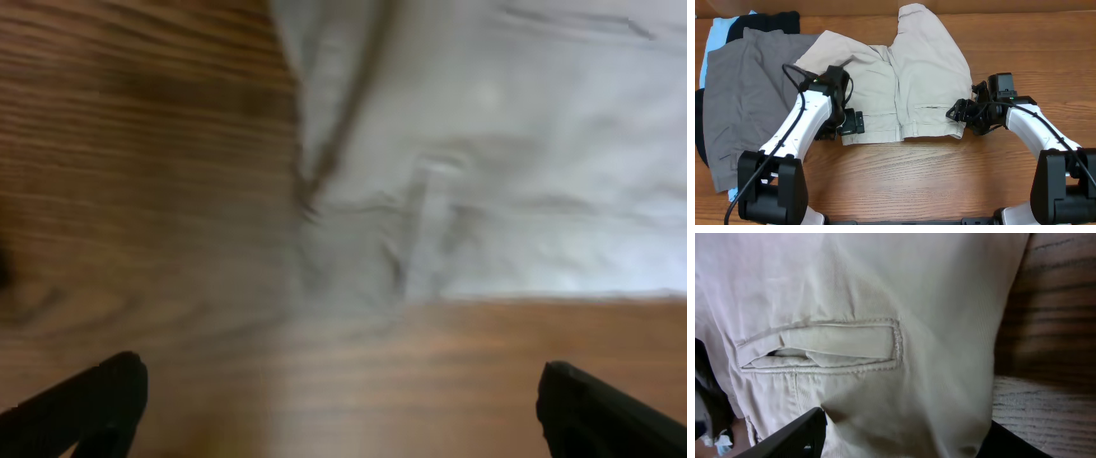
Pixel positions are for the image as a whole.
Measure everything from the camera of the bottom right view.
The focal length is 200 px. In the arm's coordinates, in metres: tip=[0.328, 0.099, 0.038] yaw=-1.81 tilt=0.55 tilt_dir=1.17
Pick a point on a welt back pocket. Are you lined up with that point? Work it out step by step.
Welt back pocket: pixel (820, 345)
Where the gripper would land: (899, 412)
Gap right in the picture ≈ -0.053 m
Gap up in the picture ≈ 0.025 m
Picture right, in the arm's axes = (cos(yaw), sin(yaw)) = (cos(-1.81), sin(-1.81)) = (-0.237, -0.972)
Picture up, in the arm's axes = (-sin(yaw), cos(yaw)) = (0.972, -0.237)
Move = gap right * picture right + gap up * picture up = -0.053 * (-0.237, -0.972) + 0.025 * (0.972, -0.237) = (0.037, 0.046) m
Goal = tip + move = (0.328, 0.099) + (0.037, 0.046) = (0.365, 0.145) m
Length of the move = sqrt(0.037^2 + 0.046^2) = 0.059 m
Lined up (within 0.02 m)? 0.059 >= 0.02, so no
